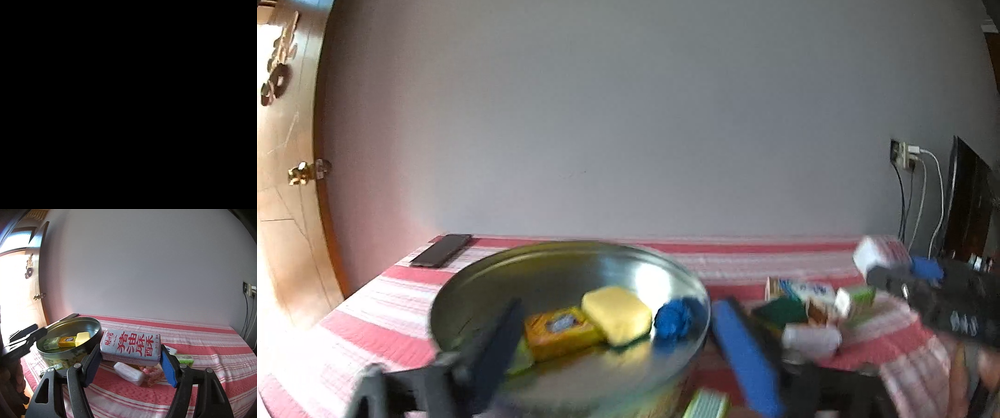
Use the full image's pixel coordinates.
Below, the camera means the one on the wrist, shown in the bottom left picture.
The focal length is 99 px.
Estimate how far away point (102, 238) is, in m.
0.431
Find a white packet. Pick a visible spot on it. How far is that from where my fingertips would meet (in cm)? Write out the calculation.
Where the fingertips would meet: pixel (130, 346), depth ≈ 12.9 cm
White packet: pixel (130, 347), depth ≈ 9.9 cm
Forward = object depth − fingertip depth = 9.9 − 12.9 = -3.0 cm
Right of the fingertips ≈ 0.0 cm
Down from the fingertips ≈ -0.7 cm
Straight-line distance = √(forward² + right² + down²) = √((-3.0)² + 0.0² + (-0.7)²) = 3.1 cm
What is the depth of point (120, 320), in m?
0.535
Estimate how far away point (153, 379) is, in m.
0.177
